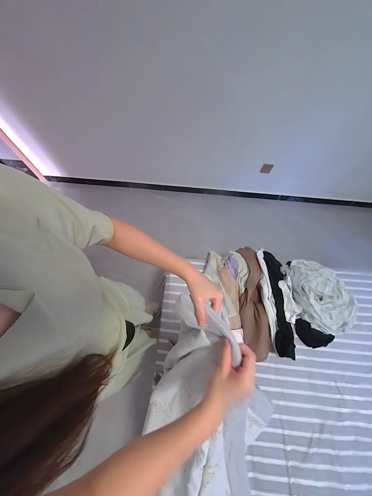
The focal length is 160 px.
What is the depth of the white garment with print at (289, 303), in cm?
79.2
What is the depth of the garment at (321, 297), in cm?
83.8
